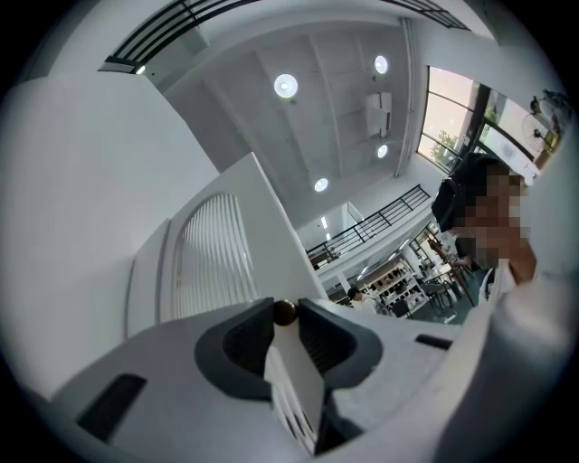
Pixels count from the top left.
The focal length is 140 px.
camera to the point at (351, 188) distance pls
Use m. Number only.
5.86

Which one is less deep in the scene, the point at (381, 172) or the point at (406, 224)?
point at (406, 224)

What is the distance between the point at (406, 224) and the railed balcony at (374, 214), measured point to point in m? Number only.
1.39

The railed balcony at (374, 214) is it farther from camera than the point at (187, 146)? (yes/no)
Yes

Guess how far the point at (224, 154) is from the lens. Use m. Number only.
3.47

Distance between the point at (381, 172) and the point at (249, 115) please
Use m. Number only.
6.01

